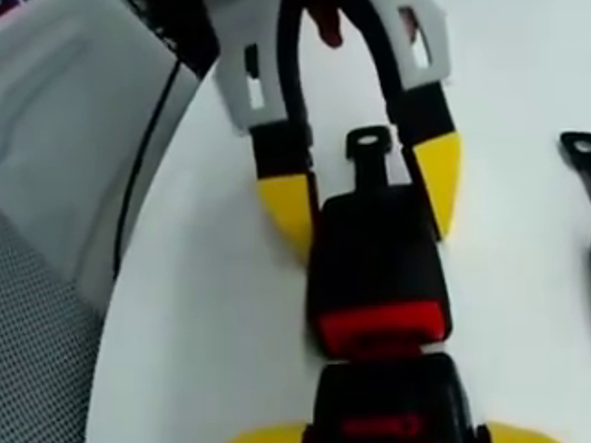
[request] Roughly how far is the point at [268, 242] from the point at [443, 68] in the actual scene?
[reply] about 11.9 centimetres
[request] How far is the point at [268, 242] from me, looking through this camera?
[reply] about 20.1 centimetres
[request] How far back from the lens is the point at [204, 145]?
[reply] about 29.4 centimetres
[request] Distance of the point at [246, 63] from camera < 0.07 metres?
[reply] no
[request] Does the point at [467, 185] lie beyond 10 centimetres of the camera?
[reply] yes
